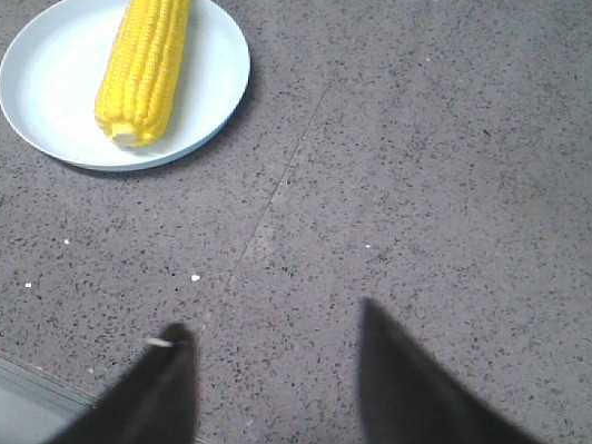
Input: How far back from the lens is point [432, 164] in cm? Tell me briefly.
Output: 39.6 cm or so.
Input: From the camera's point of view, is point [528, 298] or point [70, 94] farther away? Tell me briefly.
Output: Point [70, 94], it's more distant.
Input: In terms of depth, which comes first from the camera: point [91, 195] or point [504, 67]? Tell me briefly.
Output: The nearer one is point [91, 195].
Input: From the viewpoint of this shot, is point [99, 247] under 53 cm away? Return a boolean.
Output: True
